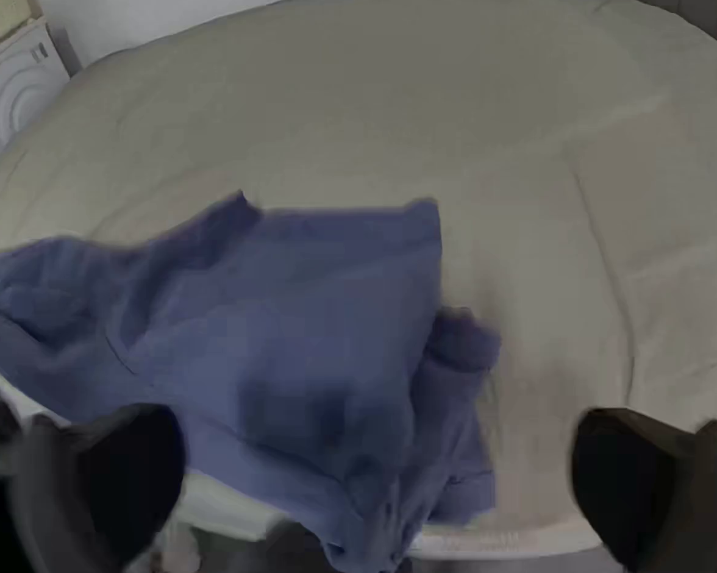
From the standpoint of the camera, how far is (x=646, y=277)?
7.01 inches

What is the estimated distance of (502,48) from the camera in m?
0.366

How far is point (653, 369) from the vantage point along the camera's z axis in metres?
0.151

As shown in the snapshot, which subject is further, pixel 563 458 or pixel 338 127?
pixel 338 127

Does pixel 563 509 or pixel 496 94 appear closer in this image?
pixel 563 509

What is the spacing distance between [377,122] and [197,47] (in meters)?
0.659

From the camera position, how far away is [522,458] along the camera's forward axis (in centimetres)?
15.4

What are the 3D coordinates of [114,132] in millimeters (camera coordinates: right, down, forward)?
(-404, -232, 436)

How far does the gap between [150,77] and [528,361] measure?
33.14 inches

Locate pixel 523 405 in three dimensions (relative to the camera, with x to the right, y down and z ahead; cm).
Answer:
(8.6, 6.6, 16.6)

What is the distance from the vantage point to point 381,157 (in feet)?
0.915

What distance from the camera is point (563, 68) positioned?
316mm

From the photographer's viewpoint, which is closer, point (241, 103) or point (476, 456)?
point (476, 456)

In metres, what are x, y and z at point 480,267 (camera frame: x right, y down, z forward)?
(0.077, -0.011, 0.211)

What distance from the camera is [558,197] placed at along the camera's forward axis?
0.734ft

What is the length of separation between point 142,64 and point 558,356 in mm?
1080

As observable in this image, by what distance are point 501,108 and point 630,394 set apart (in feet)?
0.906

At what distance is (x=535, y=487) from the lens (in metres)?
0.145

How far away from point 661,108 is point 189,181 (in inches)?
20.53

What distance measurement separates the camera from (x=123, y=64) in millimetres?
780

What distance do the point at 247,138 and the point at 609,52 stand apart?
0.510 metres

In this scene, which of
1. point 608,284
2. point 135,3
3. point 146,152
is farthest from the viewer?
point 135,3

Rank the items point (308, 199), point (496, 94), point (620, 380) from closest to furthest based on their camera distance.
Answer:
point (620, 380) < point (308, 199) < point (496, 94)
